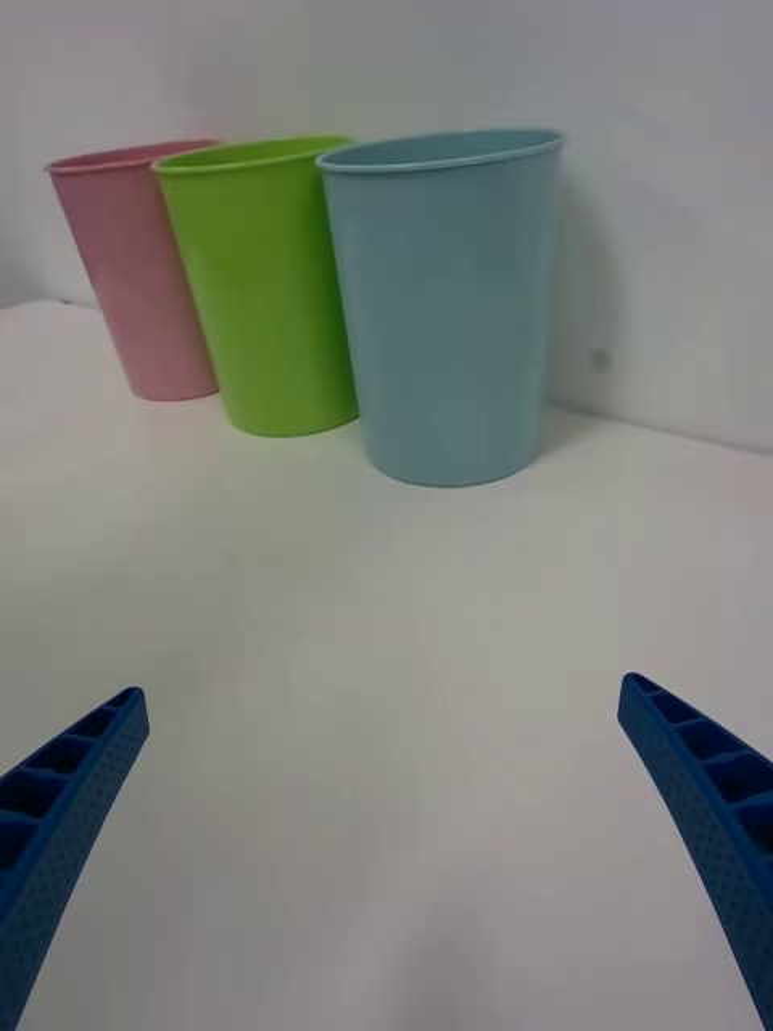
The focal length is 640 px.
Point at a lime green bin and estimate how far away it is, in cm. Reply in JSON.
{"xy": [268, 282], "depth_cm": 49.3}
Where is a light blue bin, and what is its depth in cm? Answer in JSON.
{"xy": [450, 306], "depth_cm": 40.4}
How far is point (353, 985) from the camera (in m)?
0.228
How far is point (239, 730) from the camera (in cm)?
32.2
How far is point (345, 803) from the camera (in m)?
0.286
